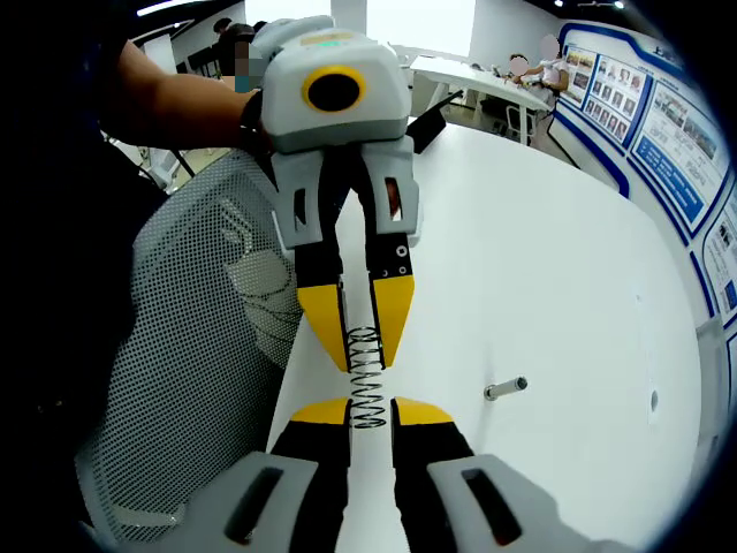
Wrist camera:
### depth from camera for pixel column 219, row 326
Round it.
Around 19 cm

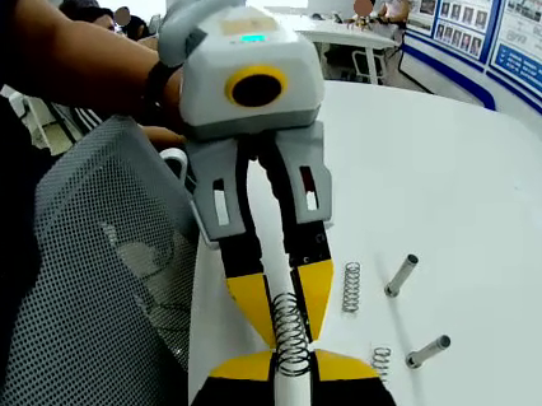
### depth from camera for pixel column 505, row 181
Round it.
Around 40 cm

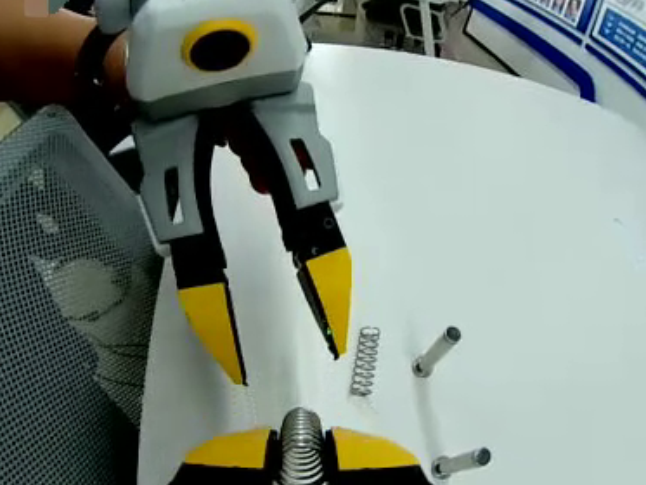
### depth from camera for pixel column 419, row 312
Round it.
Around 29 cm

